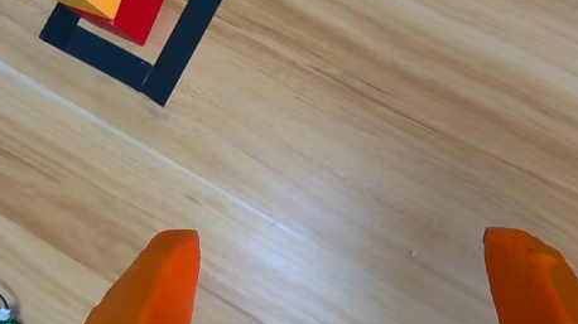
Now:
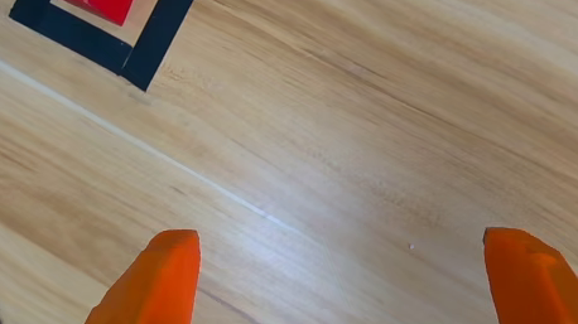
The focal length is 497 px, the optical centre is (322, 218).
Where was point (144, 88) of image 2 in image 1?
[162, 104]
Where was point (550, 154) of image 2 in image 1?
[545, 165]
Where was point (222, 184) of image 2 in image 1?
[234, 193]
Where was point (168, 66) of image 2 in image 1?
[185, 83]
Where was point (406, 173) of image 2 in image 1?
[408, 183]
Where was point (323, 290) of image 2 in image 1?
[329, 294]
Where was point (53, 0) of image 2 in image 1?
[80, 23]
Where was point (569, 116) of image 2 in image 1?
[562, 130]
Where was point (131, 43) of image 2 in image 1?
[152, 62]
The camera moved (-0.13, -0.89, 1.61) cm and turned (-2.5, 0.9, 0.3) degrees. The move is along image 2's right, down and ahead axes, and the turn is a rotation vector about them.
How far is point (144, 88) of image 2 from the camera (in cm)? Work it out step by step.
Match in image 1: (162, 104)
Lens distortion: small
With the camera's turn undone = (162, 104) rotated by (2.5, -0.9, -0.3) degrees = (151, 81)
Shift in x = 151 − 144 = 7 px, too small to triangulate
Depth by eye ≈ 30.2 cm
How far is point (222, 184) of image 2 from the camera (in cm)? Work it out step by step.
Match in image 1: (234, 193)
Lens distortion: small
With the camera's turn undone = (234, 193) rotated by (2.5, -0.9, -0.3) degrees = (225, 172)
Shift in y = 172 − 184 = -12 px
Pixels from centre = 172 − 218 = -46 px
Depth = (focal length × move down − pixels from centre × move ahead) ÷ shift = (497 × (-0.89) − (-46) × 1.61) ÷ (-12) = (-442.33 − (-74.06)) ÷ (-12) = -368.27 ÷ (-12) = 30.7 cm
